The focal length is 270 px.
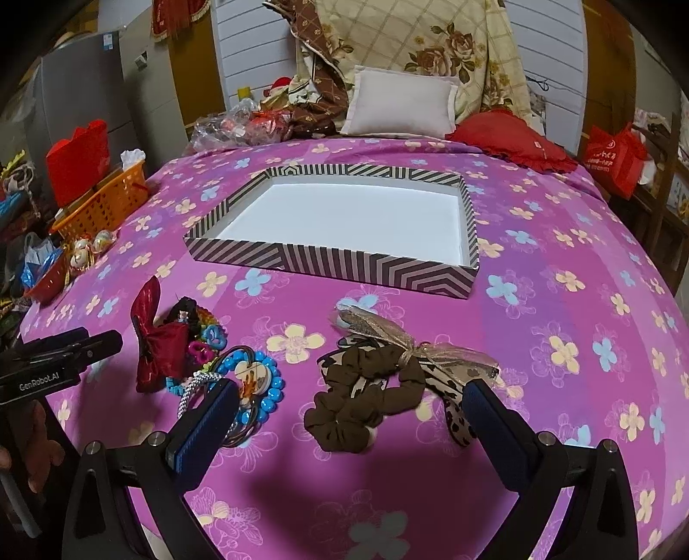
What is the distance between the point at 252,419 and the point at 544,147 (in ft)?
2.792

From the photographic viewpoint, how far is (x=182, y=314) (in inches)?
8.52

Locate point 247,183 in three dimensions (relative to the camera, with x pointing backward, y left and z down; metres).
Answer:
(-0.373, 0.159, -0.196)

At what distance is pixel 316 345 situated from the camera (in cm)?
20.7

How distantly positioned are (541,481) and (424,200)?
375mm

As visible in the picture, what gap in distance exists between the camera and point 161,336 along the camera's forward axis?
7.12 inches

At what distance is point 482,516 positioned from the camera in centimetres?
10.8

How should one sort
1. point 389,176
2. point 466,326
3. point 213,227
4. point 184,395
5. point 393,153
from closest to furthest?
1. point 184,395
2. point 466,326
3. point 213,227
4. point 389,176
5. point 393,153

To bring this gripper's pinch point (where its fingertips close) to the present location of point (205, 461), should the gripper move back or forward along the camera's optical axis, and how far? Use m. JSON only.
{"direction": "back", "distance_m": 0.060}

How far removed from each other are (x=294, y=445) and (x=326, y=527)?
59 mm

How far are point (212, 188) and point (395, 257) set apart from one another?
432 millimetres

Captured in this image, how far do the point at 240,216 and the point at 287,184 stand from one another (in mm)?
114

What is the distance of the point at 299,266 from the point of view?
0.835ft

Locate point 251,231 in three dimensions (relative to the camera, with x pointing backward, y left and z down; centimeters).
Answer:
(-33.2, 12.8, -10.1)

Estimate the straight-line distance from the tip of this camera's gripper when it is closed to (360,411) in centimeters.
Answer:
3.4

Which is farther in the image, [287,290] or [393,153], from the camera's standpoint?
[393,153]

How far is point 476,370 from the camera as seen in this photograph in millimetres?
145

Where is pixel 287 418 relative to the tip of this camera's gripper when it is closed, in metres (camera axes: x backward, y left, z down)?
(-0.038, 0.042, 0.040)

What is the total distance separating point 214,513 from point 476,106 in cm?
123.7

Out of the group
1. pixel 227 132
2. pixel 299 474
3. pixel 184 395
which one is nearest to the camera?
pixel 299 474

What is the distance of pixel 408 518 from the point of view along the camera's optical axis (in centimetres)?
11.6

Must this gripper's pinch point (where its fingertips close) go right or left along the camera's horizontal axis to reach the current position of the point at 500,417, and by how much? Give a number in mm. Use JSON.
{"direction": "right", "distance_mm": 52}

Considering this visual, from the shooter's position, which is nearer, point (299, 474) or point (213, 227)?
point (299, 474)

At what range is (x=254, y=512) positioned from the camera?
122mm

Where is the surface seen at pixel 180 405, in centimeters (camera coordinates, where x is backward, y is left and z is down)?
(-16.4, 12.7, 7.6)

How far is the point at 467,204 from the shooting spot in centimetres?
28.4

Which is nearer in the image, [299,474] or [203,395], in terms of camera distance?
[299,474]
